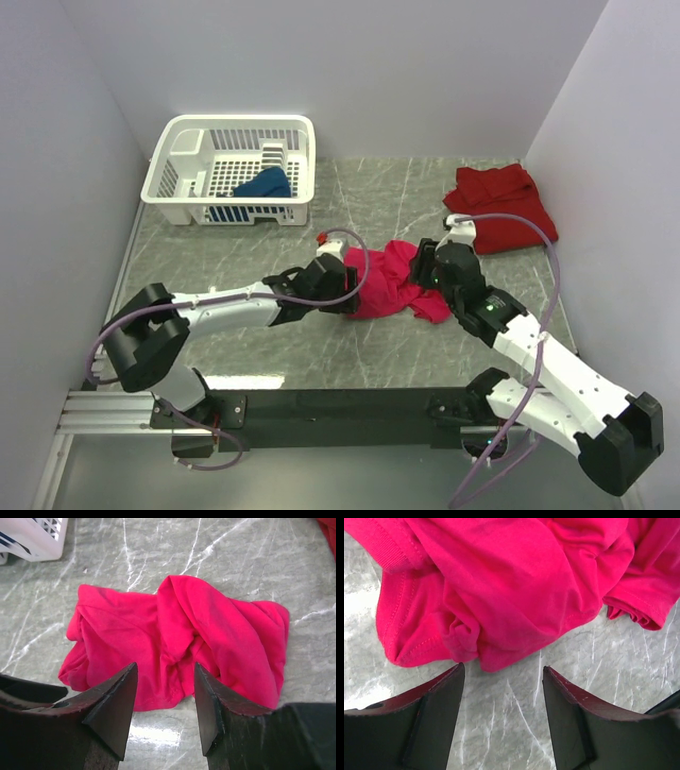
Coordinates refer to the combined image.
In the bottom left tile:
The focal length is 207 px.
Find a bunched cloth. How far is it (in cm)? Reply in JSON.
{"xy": [183, 628], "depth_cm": 28.0}
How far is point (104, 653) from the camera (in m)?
0.311
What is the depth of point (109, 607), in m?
0.323
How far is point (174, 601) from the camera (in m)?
0.291
